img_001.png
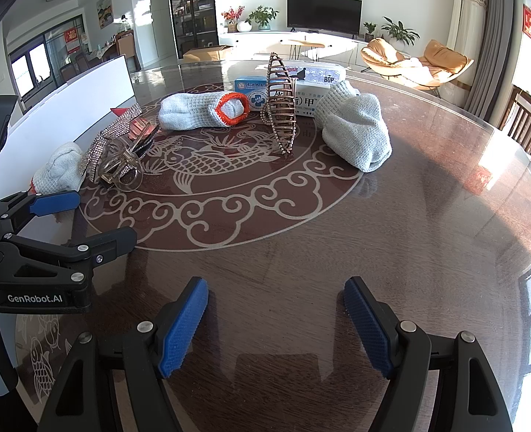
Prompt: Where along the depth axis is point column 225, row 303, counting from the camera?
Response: 11.9 centimetres.

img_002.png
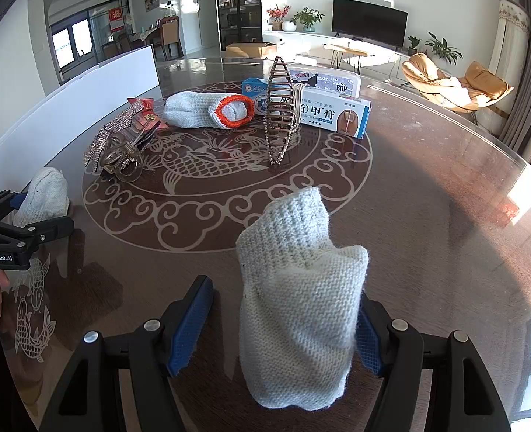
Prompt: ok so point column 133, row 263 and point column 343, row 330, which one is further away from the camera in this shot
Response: Point column 133, row 263.

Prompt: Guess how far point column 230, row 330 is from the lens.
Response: 11.0 centimetres.

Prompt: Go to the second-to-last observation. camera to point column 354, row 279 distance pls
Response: 10.5 centimetres.

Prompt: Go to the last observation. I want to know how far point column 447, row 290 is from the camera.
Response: 11.2 centimetres.

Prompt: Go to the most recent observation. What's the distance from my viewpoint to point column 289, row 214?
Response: 9.8 centimetres.

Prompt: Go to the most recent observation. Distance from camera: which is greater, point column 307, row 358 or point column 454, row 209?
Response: Point column 454, row 209.

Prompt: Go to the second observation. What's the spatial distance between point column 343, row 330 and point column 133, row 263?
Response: 13.6 centimetres.

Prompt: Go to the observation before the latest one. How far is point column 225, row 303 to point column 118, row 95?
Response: 45.5 centimetres.

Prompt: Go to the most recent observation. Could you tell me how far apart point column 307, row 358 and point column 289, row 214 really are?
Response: 6.0 centimetres.

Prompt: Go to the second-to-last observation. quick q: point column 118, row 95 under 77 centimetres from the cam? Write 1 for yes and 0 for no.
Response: 1

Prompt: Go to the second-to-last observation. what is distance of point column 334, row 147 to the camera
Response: 18.7 centimetres.

